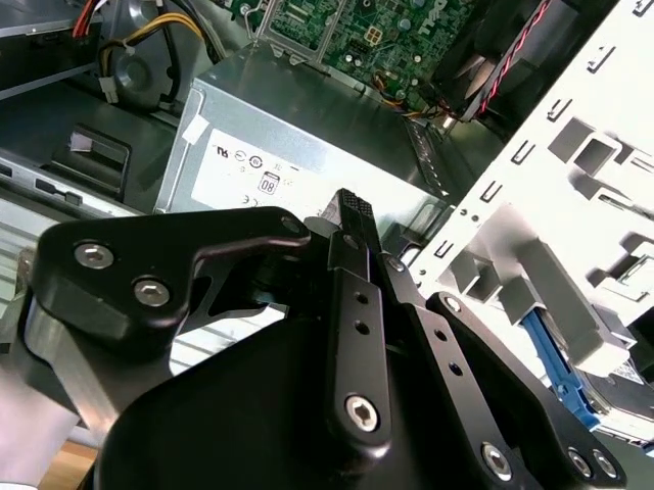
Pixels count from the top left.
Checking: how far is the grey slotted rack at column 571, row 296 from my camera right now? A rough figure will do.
0.33 m
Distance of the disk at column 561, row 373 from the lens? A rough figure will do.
0.34 m
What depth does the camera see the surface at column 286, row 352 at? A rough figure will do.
0.08 m
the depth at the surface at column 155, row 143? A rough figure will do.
0.32 m
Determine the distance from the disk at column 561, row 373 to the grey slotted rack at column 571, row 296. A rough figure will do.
0.07 m
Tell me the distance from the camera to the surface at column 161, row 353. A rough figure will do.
0.07 m
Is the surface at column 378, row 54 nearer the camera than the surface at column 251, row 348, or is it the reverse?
The surface at column 251, row 348
